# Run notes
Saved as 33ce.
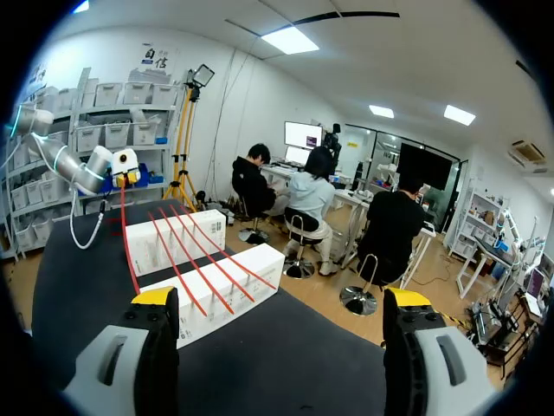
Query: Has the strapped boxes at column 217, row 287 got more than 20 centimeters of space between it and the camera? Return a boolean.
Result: True
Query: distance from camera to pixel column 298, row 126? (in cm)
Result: Seen from the camera, pixel column 298, row 126 lies at a depth of 237 centimeters.
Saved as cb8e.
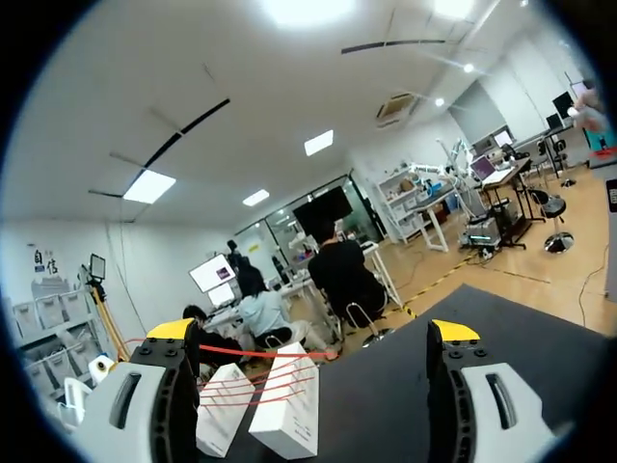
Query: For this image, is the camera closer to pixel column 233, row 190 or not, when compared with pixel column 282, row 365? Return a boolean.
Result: False
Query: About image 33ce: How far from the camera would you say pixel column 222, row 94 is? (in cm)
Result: The range from the camera to pixel column 222, row 94 is 222 centimeters.
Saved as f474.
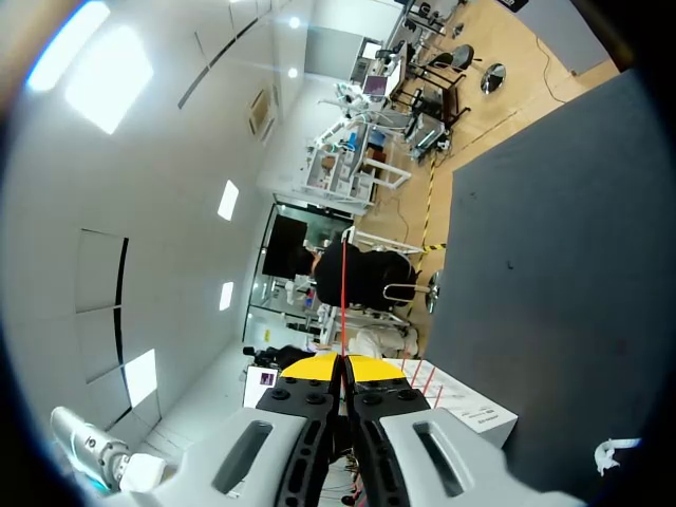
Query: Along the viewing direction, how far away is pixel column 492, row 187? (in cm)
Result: The distance between the lens and pixel column 492, row 187 is 35 centimeters.
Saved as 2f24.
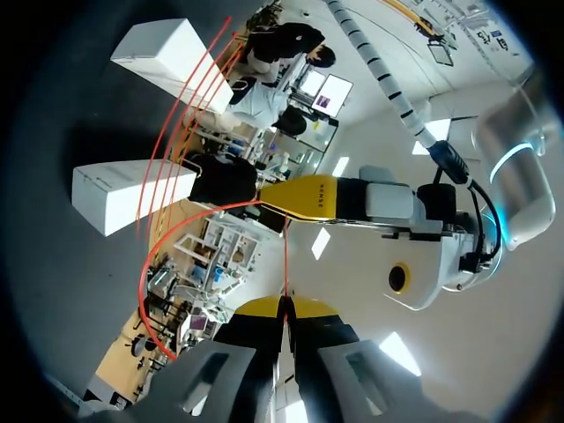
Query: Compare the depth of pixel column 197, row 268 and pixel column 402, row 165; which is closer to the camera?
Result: Between pixel column 197, row 268 and pixel column 402, row 165, the one closer to the camera is pixel column 402, row 165.
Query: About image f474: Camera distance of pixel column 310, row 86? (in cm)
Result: Pixel column 310, row 86 has a depth from the camera of 433 centimeters.
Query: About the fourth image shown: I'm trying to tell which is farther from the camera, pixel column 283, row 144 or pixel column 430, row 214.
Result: Of pixel column 283, row 144 and pixel column 430, row 214, the one sitting further away is pixel column 283, row 144.
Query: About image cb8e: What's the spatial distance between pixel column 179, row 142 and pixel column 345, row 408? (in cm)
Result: The actual distance between pixel column 179, row 142 and pixel column 345, row 408 is close to 248 centimeters.
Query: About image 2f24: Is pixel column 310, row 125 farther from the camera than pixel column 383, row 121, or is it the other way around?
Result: Of pixel column 310, row 125 and pixel column 383, row 121, the camera is farther from pixel column 310, row 125.
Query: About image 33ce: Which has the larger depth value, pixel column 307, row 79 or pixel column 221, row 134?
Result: When pixel column 307, row 79 and pixel column 221, row 134 are compared by camera distance, the farther is pixel column 307, row 79.
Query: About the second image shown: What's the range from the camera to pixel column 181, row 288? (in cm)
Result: Pixel column 181, row 288 is at a depth of 286 centimeters.
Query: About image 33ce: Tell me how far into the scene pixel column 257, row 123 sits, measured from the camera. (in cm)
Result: Pixel column 257, row 123 sits 294 centimeters from the camera.
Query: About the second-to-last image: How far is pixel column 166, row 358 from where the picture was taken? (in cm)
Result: The depth at pixel column 166, row 358 is 205 centimeters.
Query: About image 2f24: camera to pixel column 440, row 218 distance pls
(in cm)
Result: Looking through the camera, pixel column 440, row 218 is about 11 centimeters away.
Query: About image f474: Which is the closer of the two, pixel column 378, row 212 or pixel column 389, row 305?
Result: Of pixel column 378, row 212 and pixel column 389, row 305, the camera is closer to pixel column 389, row 305.
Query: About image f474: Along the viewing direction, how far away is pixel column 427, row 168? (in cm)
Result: From where the picture was taken, pixel column 427, row 168 is about 234 centimeters away.
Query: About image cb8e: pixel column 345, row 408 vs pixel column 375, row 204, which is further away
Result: Comparing how far pixel column 345, row 408 and pixel column 375, row 204 are from the camera, the farther is pixel column 375, row 204.
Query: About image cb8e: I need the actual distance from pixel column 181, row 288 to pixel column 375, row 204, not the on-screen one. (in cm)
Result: Between pixel column 181, row 288 and pixel column 375, row 204, the distance is 461 centimeters.
